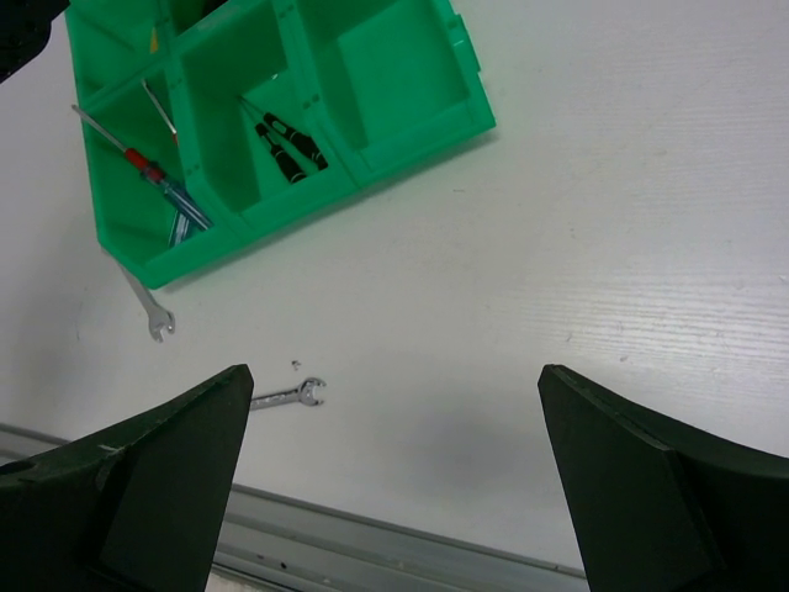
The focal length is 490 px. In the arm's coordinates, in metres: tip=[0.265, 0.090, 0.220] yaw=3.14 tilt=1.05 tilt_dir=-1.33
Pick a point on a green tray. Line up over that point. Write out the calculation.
Green tray: pixel (374, 77)
Going straight down, the gripper lands at: (518, 377)
Offset right in the image ≈ -0.113 m
Offset up in the image ≈ 0.270 m
Image right, in the arm's axes = (cos(yaw), sin(yaw)) = (cos(3.14), sin(3.14)) = (-1.000, 0.002)
Image up, in the arm's axes = (-sin(yaw), cos(yaw)) = (-0.002, -1.000)
Move = offset right × image right + offset up × image up = -0.113 × (-1.000, 0.002) + 0.270 × (-0.002, -1.000) = (0.112, -0.270) m
Goal = tip + move = (0.265, 0.090) + (0.112, -0.270) = (0.377, -0.180) m
Distance to move = √(0.112² + (-0.270)²) = 0.292 m
Lined up already (within 0.02 m)? 0.292 ≥ 0.02, so no
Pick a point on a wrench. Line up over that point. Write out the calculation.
Wrench: pixel (302, 395)
Going straight down, the gripper lands at: (518, 377)
Offset right in the image ≈ -0.187 m
Offset up in the image ≈ -0.013 m
Image right, in the arm's axes = (cos(yaw), sin(yaw)) = (cos(3.14), sin(3.14)) = (-1.000, 0.002)
Image up, in the arm's axes = (-sin(yaw), cos(yaw)) = (-0.002, -1.000)
Move = offset right × image right + offset up × image up = -0.187 × (-1.000, 0.002) + (-0.013) × (-0.002, -1.000) = (0.187, 0.013) m
Goal = tip + move = (0.265, 0.090) + (0.187, 0.013) = (0.452, 0.103) m
Distance to move = √(0.187² + 0.013²) = 0.187 m
Lined up already (within 0.02 m)? 0.187 ≥ 0.02, so no
